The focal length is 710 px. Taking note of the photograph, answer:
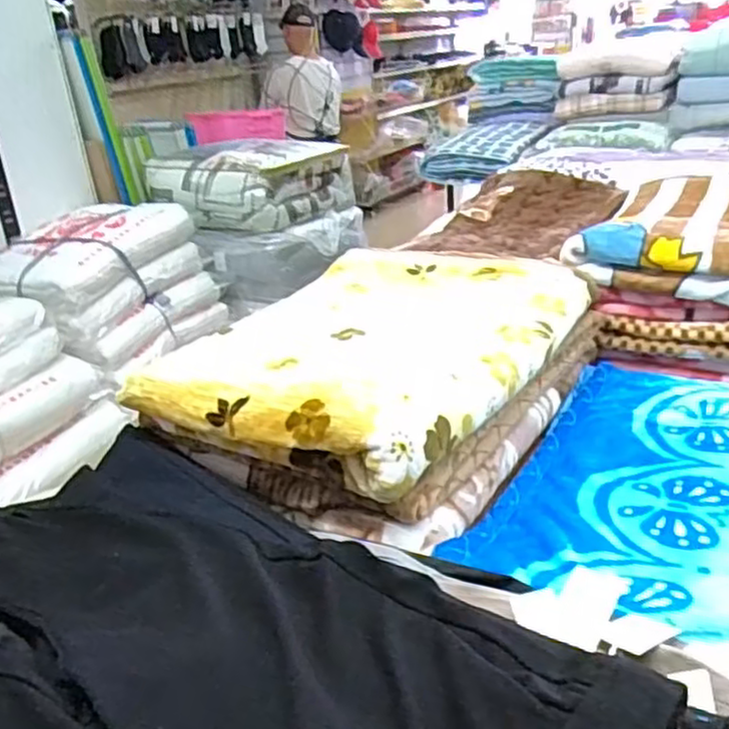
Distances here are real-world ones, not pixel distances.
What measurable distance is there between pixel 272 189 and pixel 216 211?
0.202m

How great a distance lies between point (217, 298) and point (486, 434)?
157.9 centimetres

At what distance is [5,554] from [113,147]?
6.880 feet

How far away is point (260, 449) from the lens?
36.09 inches

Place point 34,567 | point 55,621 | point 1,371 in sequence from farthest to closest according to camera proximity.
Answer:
point 1,371 > point 34,567 > point 55,621

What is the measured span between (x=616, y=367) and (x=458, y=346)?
0.433 m

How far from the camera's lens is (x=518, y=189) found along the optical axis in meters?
1.986

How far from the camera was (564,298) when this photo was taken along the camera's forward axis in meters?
1.204

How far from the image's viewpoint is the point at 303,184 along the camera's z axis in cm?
238.6

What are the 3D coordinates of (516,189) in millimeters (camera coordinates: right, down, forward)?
(422, -487, 1986)

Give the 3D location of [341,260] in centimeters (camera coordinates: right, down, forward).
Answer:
(-4.6, -21.1, 145.0)

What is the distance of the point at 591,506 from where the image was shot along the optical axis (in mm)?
940

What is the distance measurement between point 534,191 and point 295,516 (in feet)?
4.493

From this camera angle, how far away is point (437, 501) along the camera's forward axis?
0.875m

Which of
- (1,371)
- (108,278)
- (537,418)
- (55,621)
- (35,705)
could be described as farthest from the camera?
(108,278)

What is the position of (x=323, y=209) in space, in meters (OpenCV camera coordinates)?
(-0.141, -0.538, 2.481)

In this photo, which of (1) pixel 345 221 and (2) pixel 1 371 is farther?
(1) pixel 345 221

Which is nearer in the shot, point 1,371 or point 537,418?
point 537,418

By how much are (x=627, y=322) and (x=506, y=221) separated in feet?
1.887

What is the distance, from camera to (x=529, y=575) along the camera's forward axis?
80.8 cm

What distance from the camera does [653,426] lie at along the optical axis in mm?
1135

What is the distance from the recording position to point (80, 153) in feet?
8.266

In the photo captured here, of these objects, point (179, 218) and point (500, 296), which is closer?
point (500, 296)
